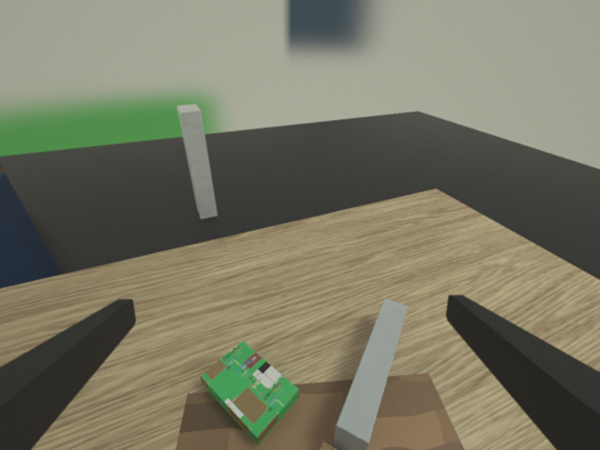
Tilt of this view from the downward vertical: 57 degrees
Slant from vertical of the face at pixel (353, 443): 0 degrees
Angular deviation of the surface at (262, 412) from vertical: 90 degrees
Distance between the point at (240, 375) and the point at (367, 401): 19.0 centimeters
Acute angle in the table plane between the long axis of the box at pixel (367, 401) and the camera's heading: 27 degrees
